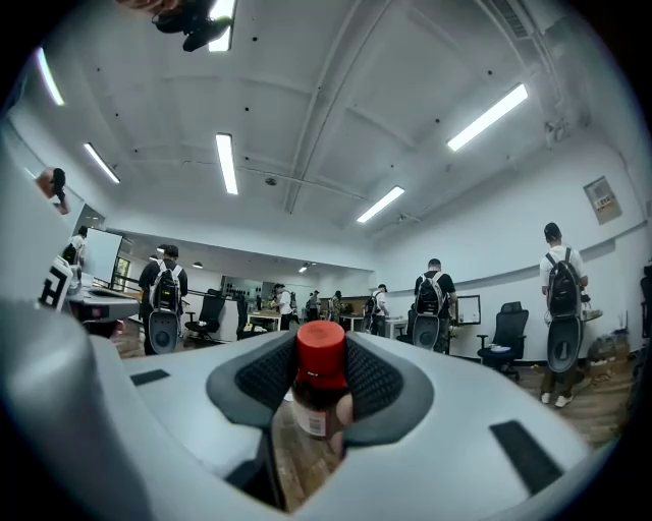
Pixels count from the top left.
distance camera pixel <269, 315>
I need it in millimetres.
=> Looks like 3294 mm.
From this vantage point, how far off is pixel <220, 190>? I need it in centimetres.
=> Depth: 338.7 cm.
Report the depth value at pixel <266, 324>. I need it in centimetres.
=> I'd say 457.0 cm.
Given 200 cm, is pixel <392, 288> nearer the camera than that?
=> no
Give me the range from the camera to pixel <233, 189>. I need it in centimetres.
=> Somewhere near 227.2 cm.
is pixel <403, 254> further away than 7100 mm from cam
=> no
